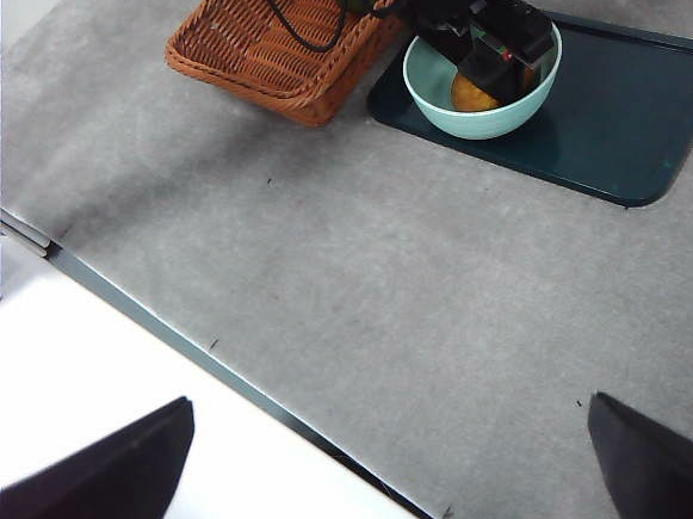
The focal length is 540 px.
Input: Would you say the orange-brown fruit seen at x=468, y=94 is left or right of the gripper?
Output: It's right for the orange-brown fruit seen at x=468, y=94.
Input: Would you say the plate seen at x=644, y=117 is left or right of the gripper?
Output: It's right for the plate seen at x=644, y=117.
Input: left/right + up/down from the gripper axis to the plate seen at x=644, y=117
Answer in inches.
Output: It's 7.7in right and 1.6in up in the gripper's frame.
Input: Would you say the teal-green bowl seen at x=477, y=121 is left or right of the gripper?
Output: It's right for the teal-green bowl seen at x=477, y=121.
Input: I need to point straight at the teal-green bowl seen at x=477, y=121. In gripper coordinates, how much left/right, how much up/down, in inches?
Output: Go 2.5in right and 1.5in up.
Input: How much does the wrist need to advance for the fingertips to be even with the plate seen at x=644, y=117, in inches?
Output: 13.0in forward.
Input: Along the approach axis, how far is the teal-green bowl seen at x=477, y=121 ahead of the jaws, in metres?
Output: 0.310m more.
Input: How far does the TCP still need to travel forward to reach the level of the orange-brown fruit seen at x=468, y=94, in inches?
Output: Roughly 13.3in.
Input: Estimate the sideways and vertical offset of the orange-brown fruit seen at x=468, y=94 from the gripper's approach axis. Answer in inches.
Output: Shift 2.3in right and 2.2in up.
